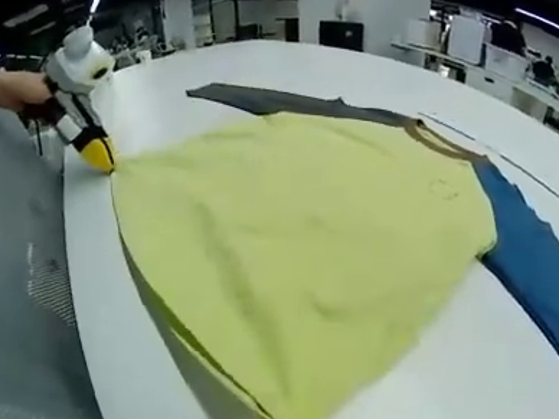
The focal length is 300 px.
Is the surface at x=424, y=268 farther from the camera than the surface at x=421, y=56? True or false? false
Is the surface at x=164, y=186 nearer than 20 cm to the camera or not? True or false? false
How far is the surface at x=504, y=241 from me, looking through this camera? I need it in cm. 21.9 cm
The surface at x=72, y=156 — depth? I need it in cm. 42.1 cm
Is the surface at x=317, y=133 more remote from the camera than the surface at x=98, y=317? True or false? true
